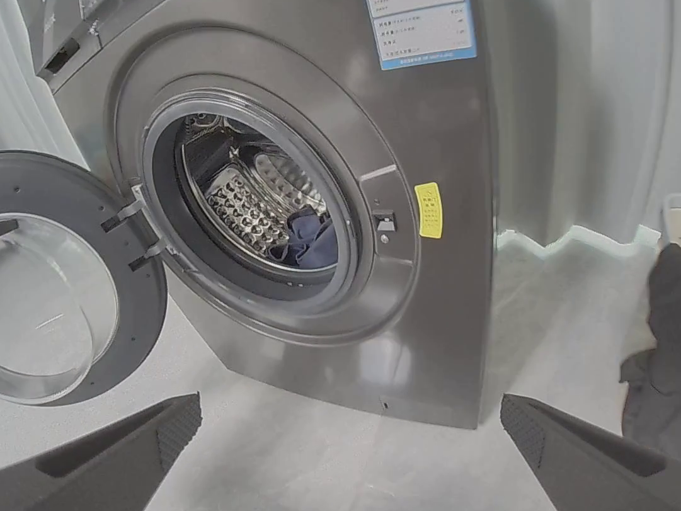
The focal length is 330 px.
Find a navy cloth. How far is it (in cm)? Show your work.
Location: (311, 245)
Opposite edges: (298, 267), (319, 216)
Span in the image = √((319 − 298)² + (267 − 216)²) = 55 px
Real span ≈ 9.8 cm
Depth = focal length × real span / span in the image = 330 × 9.8 / 55 = 58.8 cm
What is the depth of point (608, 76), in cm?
59.4
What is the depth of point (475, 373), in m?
0.401
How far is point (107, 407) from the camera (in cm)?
74.9
